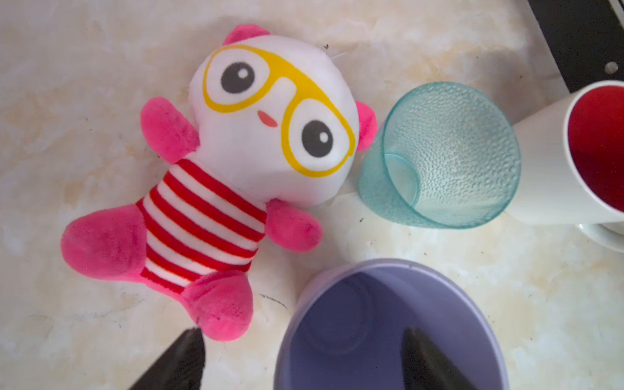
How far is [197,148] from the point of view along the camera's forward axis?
175 millimetres

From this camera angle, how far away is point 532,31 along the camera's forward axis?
29.1 cm

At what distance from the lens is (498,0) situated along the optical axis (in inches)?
11.53

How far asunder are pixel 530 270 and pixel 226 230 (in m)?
0.252

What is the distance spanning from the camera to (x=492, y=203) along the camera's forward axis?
166 mm

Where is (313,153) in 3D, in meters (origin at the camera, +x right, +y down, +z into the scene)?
(0.001, -0.024, 0.178)

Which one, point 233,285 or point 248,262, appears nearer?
point 233,285

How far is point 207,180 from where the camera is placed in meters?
0.169

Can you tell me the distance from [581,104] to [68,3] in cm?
42.2

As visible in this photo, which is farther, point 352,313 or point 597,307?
point 597,307

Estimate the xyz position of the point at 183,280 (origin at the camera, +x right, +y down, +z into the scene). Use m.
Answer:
(-0.079, 0.048, 0.178)

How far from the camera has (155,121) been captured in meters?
0.164

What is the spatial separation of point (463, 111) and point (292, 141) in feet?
0.341

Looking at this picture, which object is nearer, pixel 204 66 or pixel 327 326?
pixel 204 66

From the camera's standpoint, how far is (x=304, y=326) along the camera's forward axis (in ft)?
0.757

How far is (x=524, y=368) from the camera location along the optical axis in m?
0.247

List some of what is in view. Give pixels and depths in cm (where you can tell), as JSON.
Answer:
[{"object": "teal cup", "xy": [443, 155], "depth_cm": 21.9}, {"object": "panda plush", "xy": [240, 146], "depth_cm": 16.7}, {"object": "white red-lined mug", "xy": [620, 155], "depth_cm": 22.3}, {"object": "lavender cup", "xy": [340, 372]}]

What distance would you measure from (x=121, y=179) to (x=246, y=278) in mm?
136
